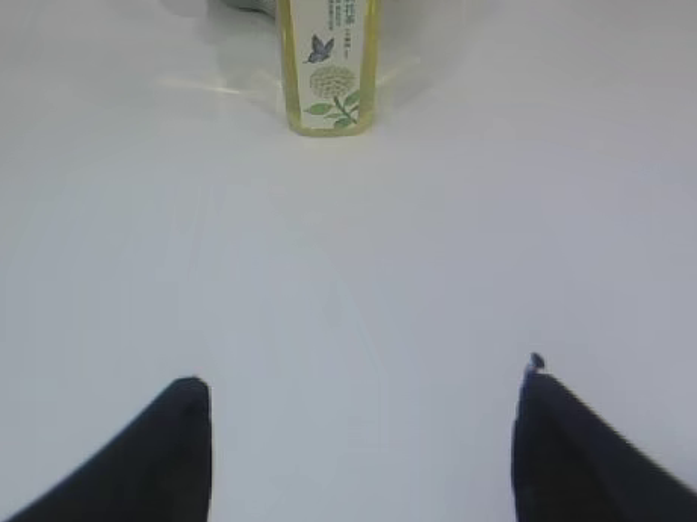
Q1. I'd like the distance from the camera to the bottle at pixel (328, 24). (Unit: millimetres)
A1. 426mm

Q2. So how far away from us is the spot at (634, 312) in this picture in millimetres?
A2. 414mm

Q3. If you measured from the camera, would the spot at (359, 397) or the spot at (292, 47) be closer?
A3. the spot at (359, 397)

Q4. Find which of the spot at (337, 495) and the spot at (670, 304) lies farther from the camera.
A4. the spot at (670, 304)

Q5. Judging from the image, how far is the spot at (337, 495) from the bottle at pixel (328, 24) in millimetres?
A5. 257mm

